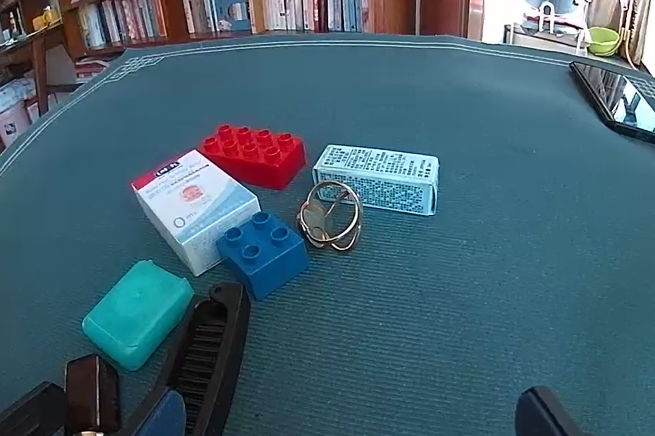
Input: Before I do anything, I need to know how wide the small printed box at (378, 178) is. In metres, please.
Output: 0.032m.
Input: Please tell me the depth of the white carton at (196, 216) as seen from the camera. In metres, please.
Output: 0.196m.
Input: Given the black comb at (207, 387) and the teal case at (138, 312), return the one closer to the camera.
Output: The black comb.
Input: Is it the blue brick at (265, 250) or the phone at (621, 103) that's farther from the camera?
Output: The phone.
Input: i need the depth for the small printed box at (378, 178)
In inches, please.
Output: 8.4in.
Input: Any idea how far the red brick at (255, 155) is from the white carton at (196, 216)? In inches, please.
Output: 2.5in.
